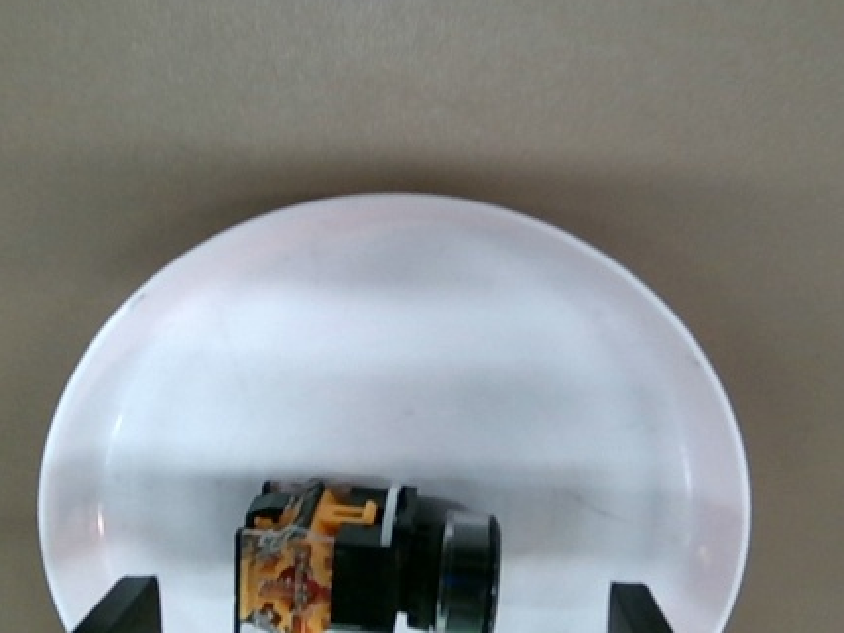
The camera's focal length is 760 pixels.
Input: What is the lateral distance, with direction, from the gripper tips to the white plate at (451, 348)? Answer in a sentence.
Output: The left/right gap between the gripper fingers and the white plate at (451, 348) measures 14 mm to the right.
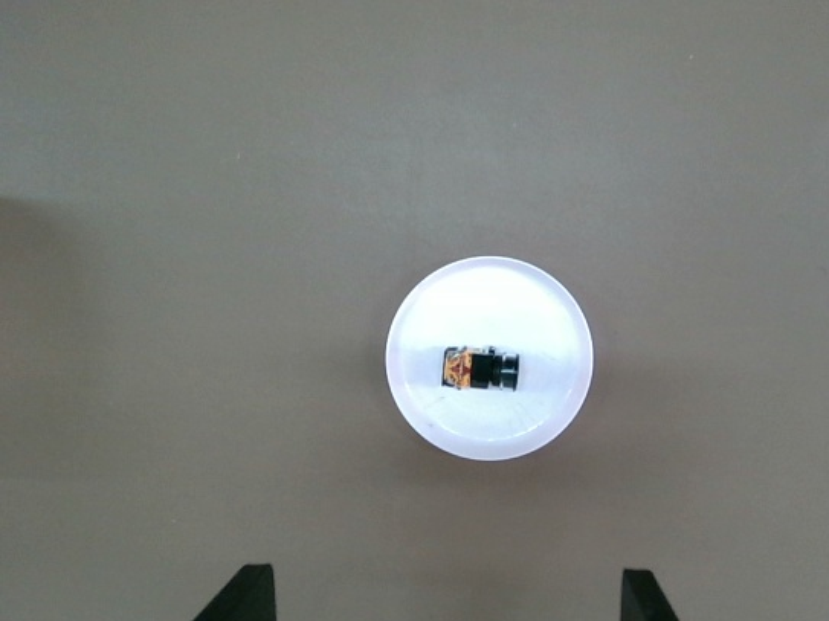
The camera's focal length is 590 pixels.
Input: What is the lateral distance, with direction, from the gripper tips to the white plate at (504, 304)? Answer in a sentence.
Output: The left/right gap between the gripper fingers and the white plate at (504, 304) measures 26 mm to the right.
